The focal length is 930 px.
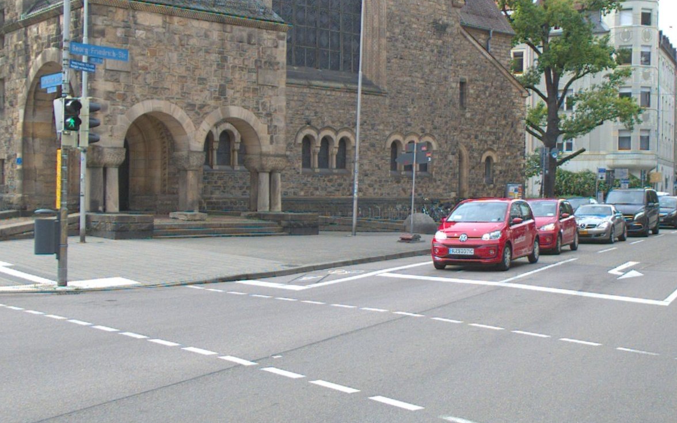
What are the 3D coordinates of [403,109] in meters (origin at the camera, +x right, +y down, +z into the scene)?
(3.16, -4.68, 44.84)

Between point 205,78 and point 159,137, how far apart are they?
5847mm

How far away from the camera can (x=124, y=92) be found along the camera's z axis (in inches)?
1094

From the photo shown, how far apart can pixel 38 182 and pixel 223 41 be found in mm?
7969

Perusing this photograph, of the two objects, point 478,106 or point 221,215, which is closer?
point 221,215

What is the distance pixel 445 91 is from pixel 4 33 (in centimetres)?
2213

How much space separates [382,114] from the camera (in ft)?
144

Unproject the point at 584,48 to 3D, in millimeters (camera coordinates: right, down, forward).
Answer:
(18310, -11612, 68876)

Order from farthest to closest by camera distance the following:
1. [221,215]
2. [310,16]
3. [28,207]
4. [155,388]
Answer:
[310,16] → [221,215] → [28,207] → [155,388]

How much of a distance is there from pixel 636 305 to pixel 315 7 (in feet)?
102

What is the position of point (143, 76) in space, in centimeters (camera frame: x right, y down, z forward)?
(-590, -389, 2818)

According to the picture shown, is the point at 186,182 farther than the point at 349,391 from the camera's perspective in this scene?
Yes

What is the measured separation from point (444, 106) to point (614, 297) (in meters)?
32.5

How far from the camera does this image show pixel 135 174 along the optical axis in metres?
34.8

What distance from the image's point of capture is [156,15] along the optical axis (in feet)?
93.2

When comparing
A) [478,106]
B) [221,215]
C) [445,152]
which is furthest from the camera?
[478,106]

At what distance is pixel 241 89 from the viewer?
3048 centimetres

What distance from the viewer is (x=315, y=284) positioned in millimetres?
17069

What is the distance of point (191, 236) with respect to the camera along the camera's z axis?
1081 inches

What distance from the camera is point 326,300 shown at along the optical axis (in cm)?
1421

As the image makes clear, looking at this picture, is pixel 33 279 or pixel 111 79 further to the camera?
pixel 111 79

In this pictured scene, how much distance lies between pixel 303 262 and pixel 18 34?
53.8 feet

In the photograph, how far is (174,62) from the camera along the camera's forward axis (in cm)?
2884
